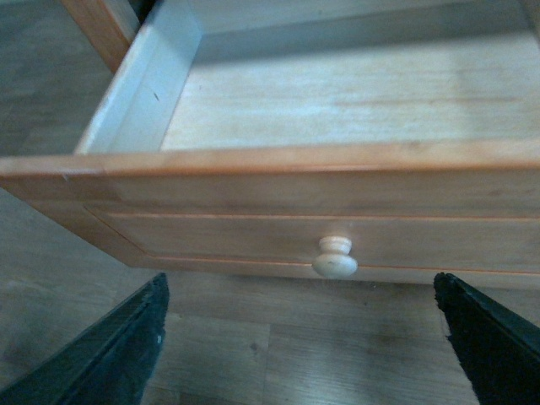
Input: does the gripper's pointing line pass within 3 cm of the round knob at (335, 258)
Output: Nope.
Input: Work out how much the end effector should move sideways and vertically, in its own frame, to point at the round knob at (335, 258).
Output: Right: 2.6 cm and down: 4.3 cm.
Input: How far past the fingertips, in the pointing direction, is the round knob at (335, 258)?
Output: 6.4 cm.
